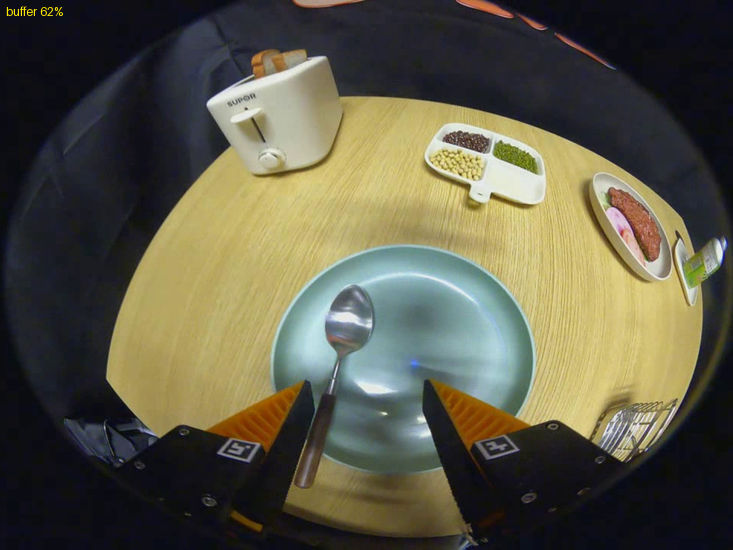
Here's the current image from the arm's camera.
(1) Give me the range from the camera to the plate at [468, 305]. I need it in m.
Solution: 0.204 m
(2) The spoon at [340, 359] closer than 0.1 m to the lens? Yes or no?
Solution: no
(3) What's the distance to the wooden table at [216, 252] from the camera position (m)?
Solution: 0.280 m
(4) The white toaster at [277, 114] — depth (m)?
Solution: 0.218 m
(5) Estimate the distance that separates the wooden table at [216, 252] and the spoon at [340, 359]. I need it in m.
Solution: 0.222 m
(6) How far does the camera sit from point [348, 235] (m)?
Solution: 0.265 m
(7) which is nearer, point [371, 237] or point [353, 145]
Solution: point [371, 237]
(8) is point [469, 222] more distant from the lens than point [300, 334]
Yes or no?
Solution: yes
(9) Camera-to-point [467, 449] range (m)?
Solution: 0.066 m
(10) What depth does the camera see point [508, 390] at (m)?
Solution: 0.160 m
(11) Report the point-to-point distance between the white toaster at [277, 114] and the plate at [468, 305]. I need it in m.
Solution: 0.310 m
